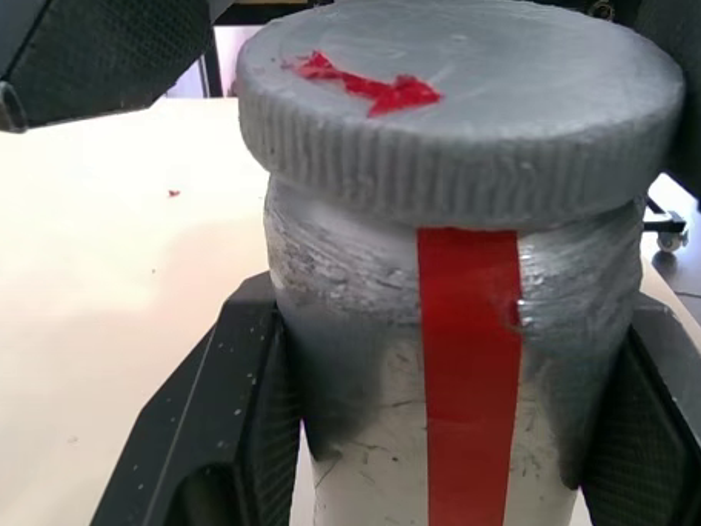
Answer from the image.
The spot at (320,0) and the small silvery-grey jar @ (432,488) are 10.9cm apart.
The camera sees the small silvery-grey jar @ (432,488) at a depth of 7.2cm.
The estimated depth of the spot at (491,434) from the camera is 6.6cm.
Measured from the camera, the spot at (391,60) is 6.4cm away.
